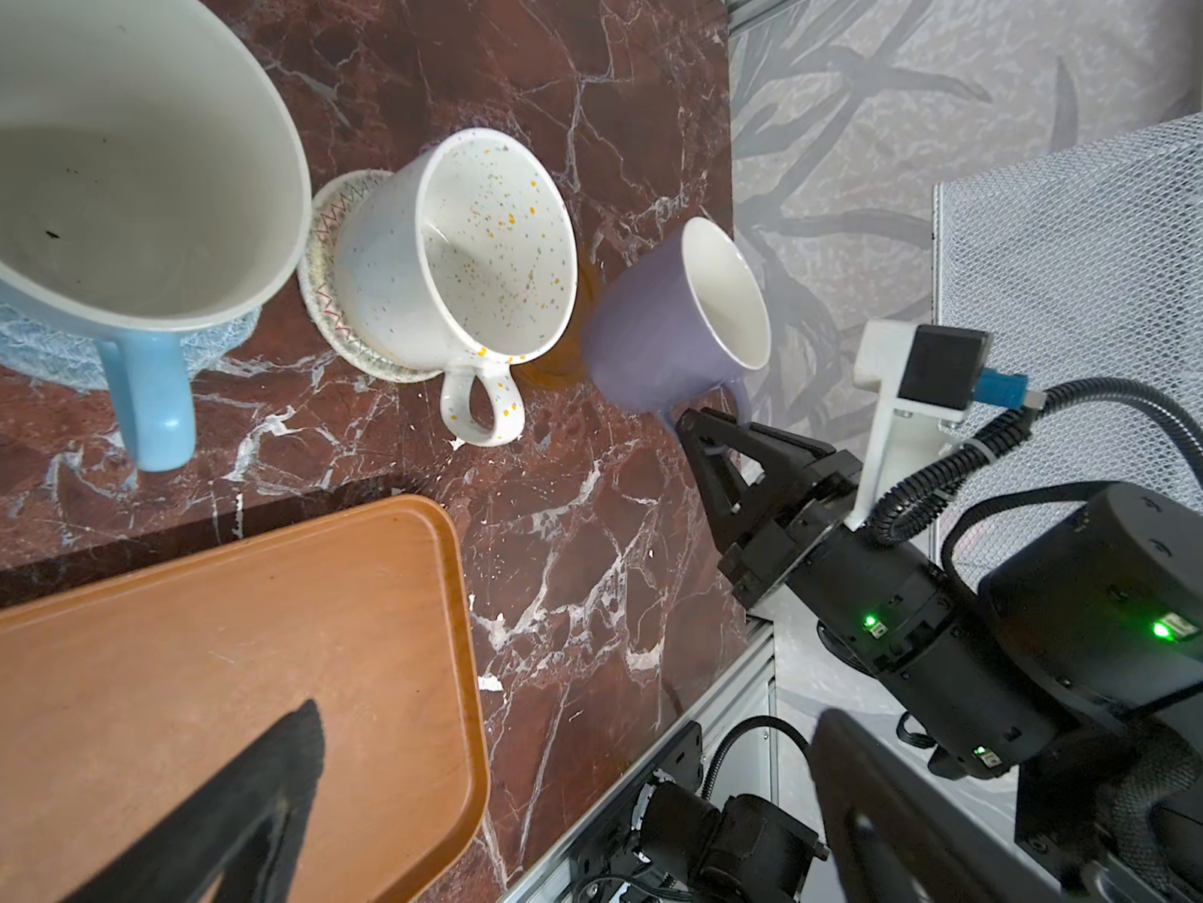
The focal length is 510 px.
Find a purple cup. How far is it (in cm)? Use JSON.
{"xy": [680, 333], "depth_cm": 27.3}
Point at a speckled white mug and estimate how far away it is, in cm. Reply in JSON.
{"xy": [454, 249], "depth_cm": 29.4}
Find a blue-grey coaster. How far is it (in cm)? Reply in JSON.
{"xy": [28, 346], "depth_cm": 18.3}
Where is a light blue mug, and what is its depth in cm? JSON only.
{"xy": [83, 136], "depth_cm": 19.0}
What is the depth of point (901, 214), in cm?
54.2
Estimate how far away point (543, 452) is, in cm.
38.1
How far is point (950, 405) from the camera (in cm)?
21.5
